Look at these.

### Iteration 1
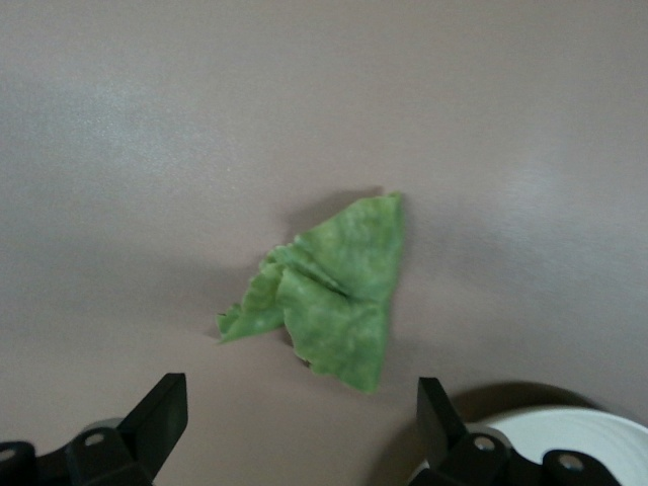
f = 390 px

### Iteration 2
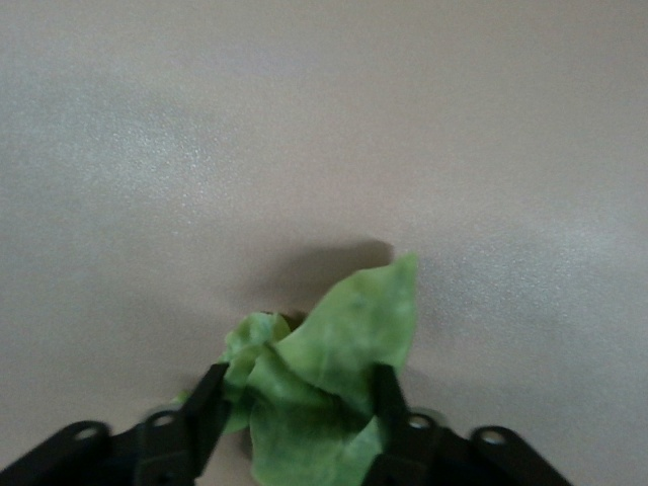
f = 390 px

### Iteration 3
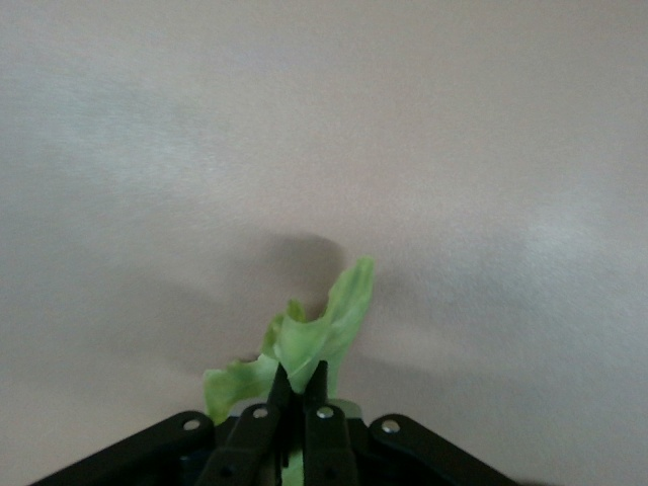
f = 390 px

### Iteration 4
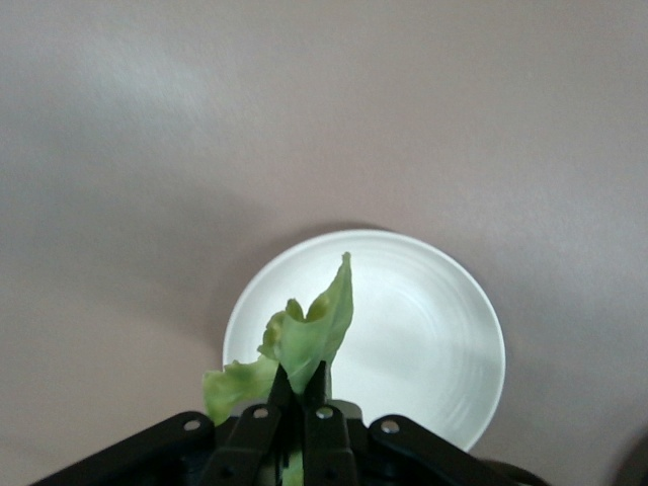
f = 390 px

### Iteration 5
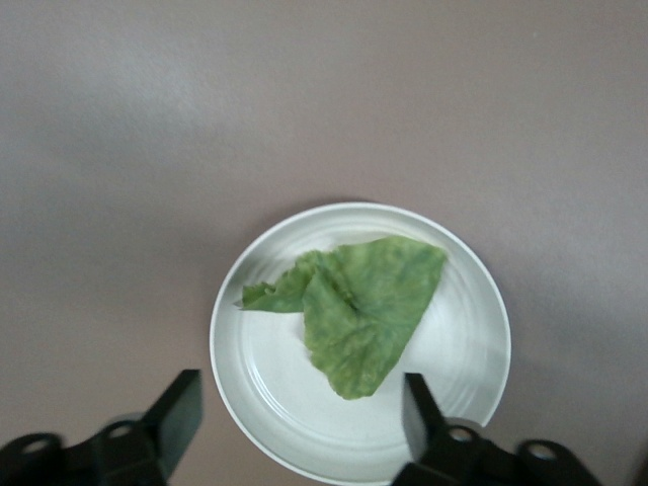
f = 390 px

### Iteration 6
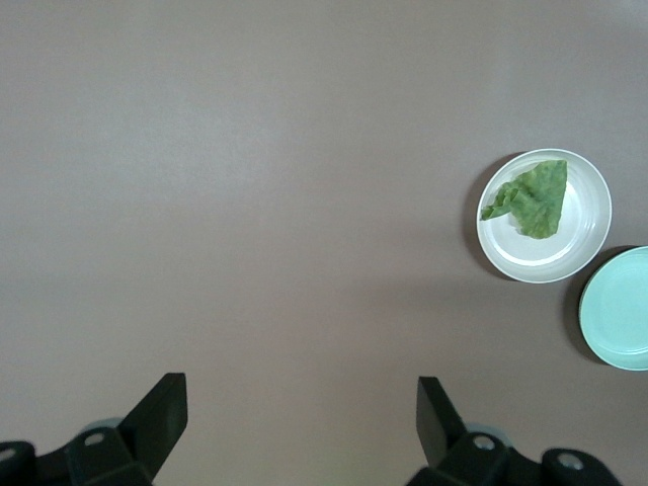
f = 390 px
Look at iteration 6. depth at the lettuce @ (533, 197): 57.0 cm
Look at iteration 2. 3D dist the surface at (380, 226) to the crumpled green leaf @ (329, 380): 6.2 cm
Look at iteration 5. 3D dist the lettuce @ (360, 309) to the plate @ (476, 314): 7.6 cm
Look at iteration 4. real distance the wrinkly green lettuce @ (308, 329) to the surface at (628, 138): 27.1 cm
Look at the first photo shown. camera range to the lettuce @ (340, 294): 22.3 cm
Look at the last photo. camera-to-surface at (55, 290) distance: 61.4 cm
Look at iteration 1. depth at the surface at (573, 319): 24.0 cm
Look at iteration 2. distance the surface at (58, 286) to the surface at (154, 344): 4.4 cm
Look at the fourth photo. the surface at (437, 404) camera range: 29.1 cm
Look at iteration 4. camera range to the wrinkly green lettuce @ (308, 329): 14.5 cm
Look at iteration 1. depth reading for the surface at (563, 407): 22.5 cm
